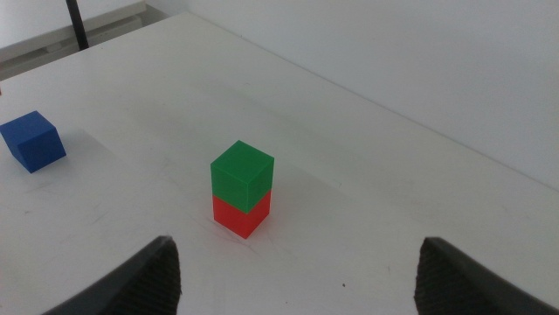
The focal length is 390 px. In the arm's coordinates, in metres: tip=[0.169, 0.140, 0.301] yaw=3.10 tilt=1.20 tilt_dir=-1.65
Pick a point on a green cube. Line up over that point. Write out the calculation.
Green cube: pixel (243, 176)
Going straight down, the gripper lands: below the picture
Error right in the picture ≈ -0.028 m
Error up in the picture ≈ 0.229 m
Picture right, in the arm's axes = (cos(yaw), sin(yaw)) = (cos(3.10), sin(3.10)) = (-0.999, 0.042)
Picture up, in the arm's axes = (-sin(yaw), cos(yaw)) = (-0.042, -0.999)
Move = error right · picture right + error up · picture up = -0.028 · (-0.999, 0.042) + 0.229 · (-0.042, -0.999) = (0.018, -0.230) m
Goal = tip + move = (0.169, 0.140) + (0.018, -0.230) = (0.187, -0.090) m
Length of the move = √(0.018² + (-0.230)²) = 0.231 m
Lined up to begin with (within 0.02 m)? 0.231 ≥ 0.02, so no
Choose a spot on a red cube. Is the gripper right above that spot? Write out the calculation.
Red cube: pixel (243, 215)
Going straight down, the gripper lands: below the picture
Error right in the picture ≈ -0.024 m
Error up in the picture ≈ 0.225 m
Picture right, in the arm's axes = (cos(yaw), sin(yaw)) = (cos(3.10), sin(3.10)) = (-0.999, 0.042)
Picture up, in the arm's axes = (-sin(yaw), cos(yaw)) = (-0.042, -0.999)
Move = error right · picture right + error up · picture up = -0.024 · (-0.999, 0.042) + 0.225 · (-0.042, -0.999) = (0.015, -0.226) m
Goal = tip + move = (0.169, 0.140) + (0.015, -0.226) = (0.184, -0.086) m
Length of the move = √(0.015² + (-0.226)²) = 0.226 m
Lined up (within 0.02 m)? 0.226 ≥ 0.02, so no
